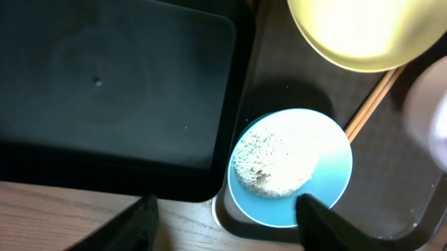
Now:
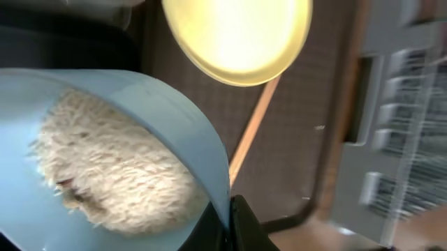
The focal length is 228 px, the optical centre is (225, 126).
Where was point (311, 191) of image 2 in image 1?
[424, 218]
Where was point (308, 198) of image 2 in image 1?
[415, 224]
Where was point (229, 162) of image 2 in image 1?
hidden
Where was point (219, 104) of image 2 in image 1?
[324, 91]
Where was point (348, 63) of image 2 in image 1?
out of view
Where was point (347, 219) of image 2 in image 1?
out of view
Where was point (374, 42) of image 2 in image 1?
out of view
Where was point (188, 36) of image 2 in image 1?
[304, 12]
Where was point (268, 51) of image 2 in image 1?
[397, 35]
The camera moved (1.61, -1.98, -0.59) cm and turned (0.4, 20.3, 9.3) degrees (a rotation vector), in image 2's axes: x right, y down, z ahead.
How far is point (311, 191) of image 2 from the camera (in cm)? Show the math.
In image 1: (424, 218)
Lens distortion: small
Corrected for the turn = (424, 218) rotated by (-0.4, -20.3, -9.3) degrees = (321, 180)
Parallax in y = 180 - 191 = -11 px
Pixels from centre = 180 - 126 = 54 px
Depth = (focal length * move down - pixels from centre * move ahead) / parallax = (228 * (-1.98) - 54 * (-0.59)) / (-11) = (-451.44 - (-31.86)) / (-11) = -419.58 / (-11) = 38.1 cm
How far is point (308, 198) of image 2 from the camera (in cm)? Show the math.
In image 1: (415, 224)
Lens distortion: small
Corrected for the turn = (415, 224) rotated by (-0.4, -20.3, -9.3) degrees = (316, 187)
Parallax in y = 187 - 198 = -11 px
Pixels from centre = 187 - 126 = 61 px
Depth = (focal length * move down - pixels from centre * move ahead) / parallax = (228 * (-1.98) - 61 * (-0.59)) / (-11) = (-451.44 - (-35.99)) / (-11) = -415.45 / (-11) = 37.8 cm
